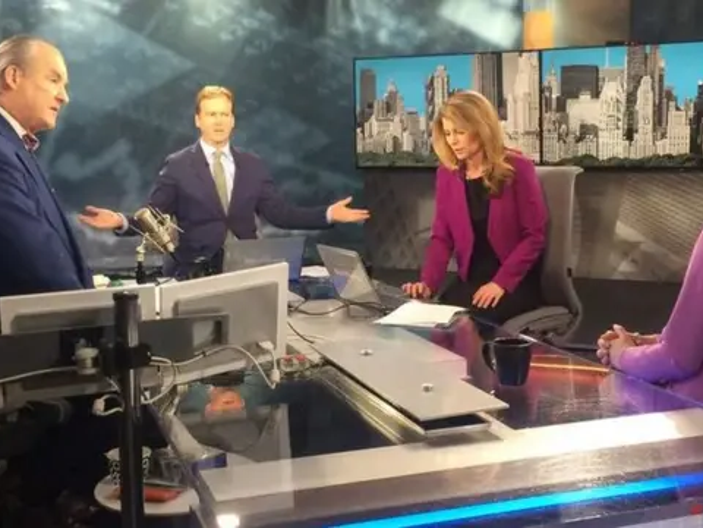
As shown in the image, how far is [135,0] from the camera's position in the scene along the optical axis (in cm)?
663

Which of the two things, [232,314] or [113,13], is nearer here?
[232,314]

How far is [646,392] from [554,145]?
14.8 ft

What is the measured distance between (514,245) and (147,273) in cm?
137

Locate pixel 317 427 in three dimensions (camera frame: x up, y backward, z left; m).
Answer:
(-0.31, -1.81, 0.06)

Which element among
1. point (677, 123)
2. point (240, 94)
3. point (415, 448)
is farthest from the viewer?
point (240, 94)

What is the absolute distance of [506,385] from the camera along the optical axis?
2.06 m

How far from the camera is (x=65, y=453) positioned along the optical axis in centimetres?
254

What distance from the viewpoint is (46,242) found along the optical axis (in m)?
2.69

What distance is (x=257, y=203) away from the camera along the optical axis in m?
4.47

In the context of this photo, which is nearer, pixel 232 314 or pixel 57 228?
pixel 232 314

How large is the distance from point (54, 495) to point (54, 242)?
2.31ft

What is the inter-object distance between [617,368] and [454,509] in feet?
3.32

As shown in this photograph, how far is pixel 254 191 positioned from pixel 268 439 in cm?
276

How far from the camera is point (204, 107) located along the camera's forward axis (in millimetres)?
4282

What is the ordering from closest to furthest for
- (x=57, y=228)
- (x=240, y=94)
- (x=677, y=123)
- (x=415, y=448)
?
(x=415, y=448) < (x=57, y=228) < (x=677, y=123) < (x=240, y=94)

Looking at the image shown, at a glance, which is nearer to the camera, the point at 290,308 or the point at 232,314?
the point at 232,314

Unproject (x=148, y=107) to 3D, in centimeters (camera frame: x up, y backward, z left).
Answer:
(110, -679, 143)

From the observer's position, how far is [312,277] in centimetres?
355

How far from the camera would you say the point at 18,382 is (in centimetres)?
157

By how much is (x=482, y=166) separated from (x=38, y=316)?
2243 mm

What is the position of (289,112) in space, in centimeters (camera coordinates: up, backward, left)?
(113, -717, 46)

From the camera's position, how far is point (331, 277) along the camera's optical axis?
3.20m
